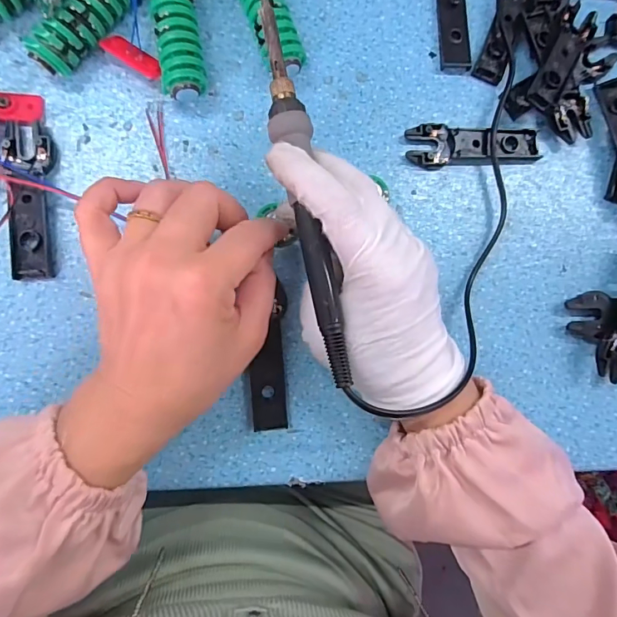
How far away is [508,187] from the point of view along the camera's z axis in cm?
28.9

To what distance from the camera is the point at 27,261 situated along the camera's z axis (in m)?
0.254

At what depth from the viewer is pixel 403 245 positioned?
0.698ft

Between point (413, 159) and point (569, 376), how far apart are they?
176 mm

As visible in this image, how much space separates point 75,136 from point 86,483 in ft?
0.653

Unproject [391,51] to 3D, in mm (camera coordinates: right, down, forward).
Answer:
(56, -174, 287)

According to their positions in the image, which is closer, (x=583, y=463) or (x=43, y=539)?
(x=43, y=539)

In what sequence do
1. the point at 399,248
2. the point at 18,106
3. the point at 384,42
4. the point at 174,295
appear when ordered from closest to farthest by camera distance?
the point at 174,295
the point at 399,248
the point at 18,106
the point at 384,42

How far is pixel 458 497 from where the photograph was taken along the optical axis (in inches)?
8.59

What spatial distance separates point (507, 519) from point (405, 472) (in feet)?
0.170

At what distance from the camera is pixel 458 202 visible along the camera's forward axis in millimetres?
284

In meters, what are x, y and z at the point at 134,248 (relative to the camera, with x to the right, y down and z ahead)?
(-0.078, -0.027, 0.196)

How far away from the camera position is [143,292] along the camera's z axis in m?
0.190

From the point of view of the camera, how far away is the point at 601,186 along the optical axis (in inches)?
11.58

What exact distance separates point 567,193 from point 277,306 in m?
0.213

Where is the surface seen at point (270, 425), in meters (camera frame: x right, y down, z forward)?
(-0.023, 0.069, 0.263)

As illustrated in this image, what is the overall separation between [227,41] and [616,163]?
0.275 metres

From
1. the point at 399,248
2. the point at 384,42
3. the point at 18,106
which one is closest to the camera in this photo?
the point at 399,248

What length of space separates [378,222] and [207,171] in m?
0.125

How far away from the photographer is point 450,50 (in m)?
0.288

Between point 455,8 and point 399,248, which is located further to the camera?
point 455,8

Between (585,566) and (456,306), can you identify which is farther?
(456,306)

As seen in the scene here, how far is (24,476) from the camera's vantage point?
0.190 metres
